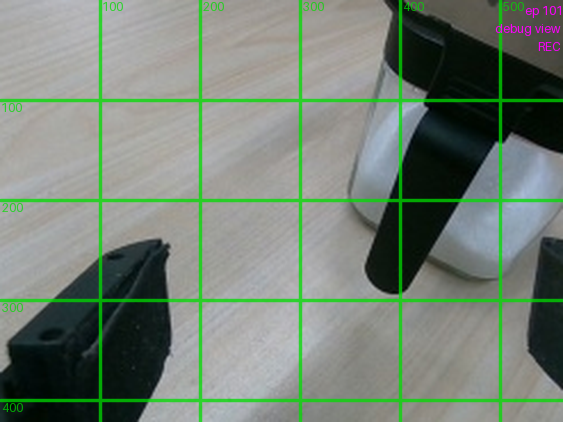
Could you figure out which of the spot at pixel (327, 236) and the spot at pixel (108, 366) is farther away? The spot at pixel (327, 236)
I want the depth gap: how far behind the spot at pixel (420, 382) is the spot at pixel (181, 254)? 0.025 metres
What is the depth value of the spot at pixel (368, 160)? 0.176 metres
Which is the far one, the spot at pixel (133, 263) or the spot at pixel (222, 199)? The spot at pixel (222, 199)
